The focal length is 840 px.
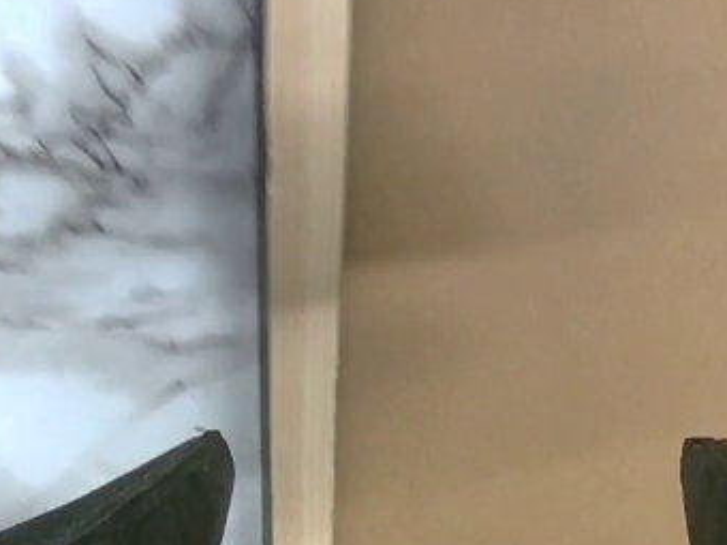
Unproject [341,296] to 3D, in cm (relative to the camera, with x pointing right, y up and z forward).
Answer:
(-0.5, -0.5, 19.1)

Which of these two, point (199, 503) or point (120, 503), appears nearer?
point (120, 503)

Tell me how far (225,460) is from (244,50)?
7.9 cm

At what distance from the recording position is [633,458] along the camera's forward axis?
233 millimetres

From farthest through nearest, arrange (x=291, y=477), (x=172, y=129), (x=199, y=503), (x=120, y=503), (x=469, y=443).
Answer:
1. (x=469, y=443)
2. (x=291, y=477)
3. (x=172, y=129)
4. (x=199, y=503)
5. (x=120, y=503)

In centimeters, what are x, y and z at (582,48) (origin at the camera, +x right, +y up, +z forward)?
(4.7, 4.8, 17.8)

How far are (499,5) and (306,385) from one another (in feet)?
0.291

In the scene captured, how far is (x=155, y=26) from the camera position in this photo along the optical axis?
167 millimetres

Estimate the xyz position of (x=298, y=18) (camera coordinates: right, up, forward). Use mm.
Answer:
(-11, 44, 154)

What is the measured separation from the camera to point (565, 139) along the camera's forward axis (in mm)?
186

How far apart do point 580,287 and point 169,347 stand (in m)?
0.098

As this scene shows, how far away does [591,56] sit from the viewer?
17.9 centimetres

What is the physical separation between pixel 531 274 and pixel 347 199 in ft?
0.162

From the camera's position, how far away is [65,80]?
168 millimetres

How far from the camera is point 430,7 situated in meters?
0.168

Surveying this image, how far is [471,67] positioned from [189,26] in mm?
55

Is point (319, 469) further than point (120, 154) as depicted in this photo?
Yes

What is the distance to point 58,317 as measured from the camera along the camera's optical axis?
187 millimetres

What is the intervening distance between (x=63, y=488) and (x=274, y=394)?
0.060 metres

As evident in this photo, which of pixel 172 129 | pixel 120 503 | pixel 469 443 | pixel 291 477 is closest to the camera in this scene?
pixel 120 503

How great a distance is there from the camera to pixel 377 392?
204 mm

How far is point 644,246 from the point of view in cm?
20.2

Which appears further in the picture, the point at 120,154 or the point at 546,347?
the point at 546,347
